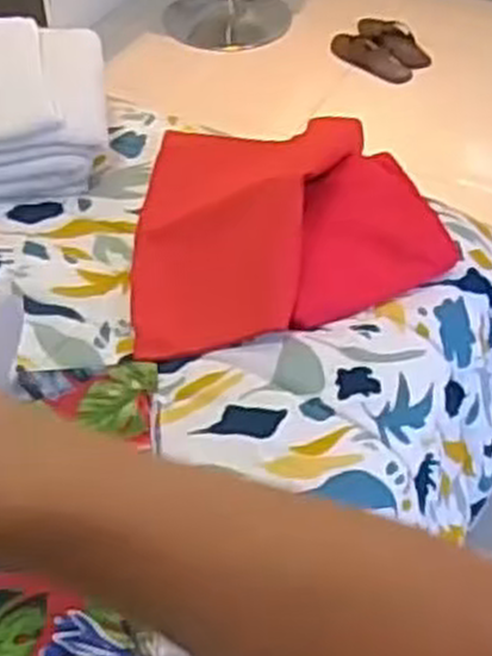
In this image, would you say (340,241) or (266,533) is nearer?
(266,533)

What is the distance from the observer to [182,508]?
0.933ft

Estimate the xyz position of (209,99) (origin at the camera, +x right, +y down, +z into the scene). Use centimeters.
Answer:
(-10.2, -62.8, 254.9)

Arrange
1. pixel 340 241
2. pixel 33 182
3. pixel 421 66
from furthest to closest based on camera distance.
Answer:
pixel 421 66 → pixel 33 182 → pixel 340 241

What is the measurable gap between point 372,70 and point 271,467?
1.78 meters

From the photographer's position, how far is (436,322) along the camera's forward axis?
1043 millimetres

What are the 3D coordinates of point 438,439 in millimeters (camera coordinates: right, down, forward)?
(207, 119, 1017)

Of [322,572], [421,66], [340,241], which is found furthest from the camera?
[421,66]

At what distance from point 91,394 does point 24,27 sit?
2.041 ft

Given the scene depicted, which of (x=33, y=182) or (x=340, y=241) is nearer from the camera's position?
(x=340, y=241)

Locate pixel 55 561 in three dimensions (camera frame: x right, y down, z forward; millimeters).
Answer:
(-56, 68, 286)

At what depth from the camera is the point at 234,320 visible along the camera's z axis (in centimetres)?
100.7

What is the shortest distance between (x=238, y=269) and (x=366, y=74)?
5.205ft

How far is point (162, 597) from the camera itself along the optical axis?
0.28 m

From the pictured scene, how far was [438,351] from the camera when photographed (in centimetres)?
102.9

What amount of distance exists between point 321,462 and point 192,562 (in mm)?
638

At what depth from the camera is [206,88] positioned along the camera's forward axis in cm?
255.9

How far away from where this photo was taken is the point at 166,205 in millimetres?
1120

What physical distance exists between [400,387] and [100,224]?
1.396 feet

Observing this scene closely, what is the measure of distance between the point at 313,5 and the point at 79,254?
1.79m

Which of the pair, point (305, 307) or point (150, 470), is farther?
point (305, 307)

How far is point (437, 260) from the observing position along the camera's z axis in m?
1.09

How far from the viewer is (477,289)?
1110mm
